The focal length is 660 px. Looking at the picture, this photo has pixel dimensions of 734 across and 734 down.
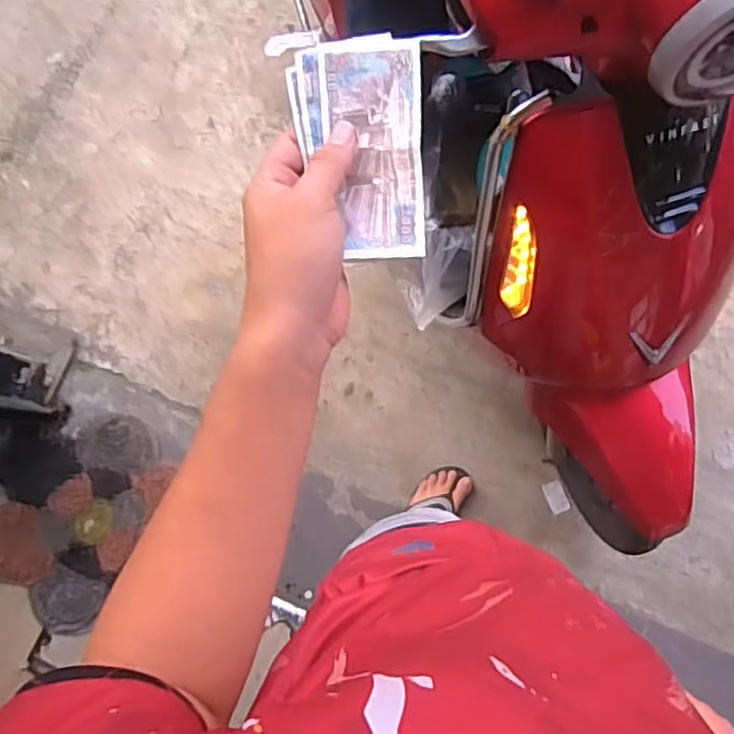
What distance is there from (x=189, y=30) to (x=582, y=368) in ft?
4.320

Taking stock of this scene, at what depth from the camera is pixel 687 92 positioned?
1.787 feet

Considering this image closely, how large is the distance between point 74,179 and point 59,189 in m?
0.042

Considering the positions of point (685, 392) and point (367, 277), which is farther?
point (367, 277)

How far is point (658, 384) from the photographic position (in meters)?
1.022

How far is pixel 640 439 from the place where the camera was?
100.9 cm

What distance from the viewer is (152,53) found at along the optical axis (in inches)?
67.50

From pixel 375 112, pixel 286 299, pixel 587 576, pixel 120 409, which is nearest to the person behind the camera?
pixel 286 299

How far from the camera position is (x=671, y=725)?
0.320 metres

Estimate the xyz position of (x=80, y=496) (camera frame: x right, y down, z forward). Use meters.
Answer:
(-0.621, 0.293, 1.542)

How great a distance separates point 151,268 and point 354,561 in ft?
3.975

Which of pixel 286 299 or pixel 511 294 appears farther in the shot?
pixel 511 294

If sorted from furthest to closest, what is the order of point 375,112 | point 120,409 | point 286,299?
1. point 120,409
2. point 375,112
3. point 286,299

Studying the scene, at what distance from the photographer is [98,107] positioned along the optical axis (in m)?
1.704

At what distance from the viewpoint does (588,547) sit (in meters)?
1.408

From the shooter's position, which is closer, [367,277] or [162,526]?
[162,526]

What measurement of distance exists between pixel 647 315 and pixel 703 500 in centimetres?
64.8

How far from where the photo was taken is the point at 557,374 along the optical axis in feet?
3.385

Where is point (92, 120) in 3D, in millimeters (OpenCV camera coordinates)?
(-639, -583, 1703)

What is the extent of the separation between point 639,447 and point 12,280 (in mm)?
1434

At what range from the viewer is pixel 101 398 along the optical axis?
5.272 ft

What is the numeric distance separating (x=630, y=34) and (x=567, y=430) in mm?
641

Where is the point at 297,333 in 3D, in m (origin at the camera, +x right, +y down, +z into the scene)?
(-0.038, -0.018, 0.394)
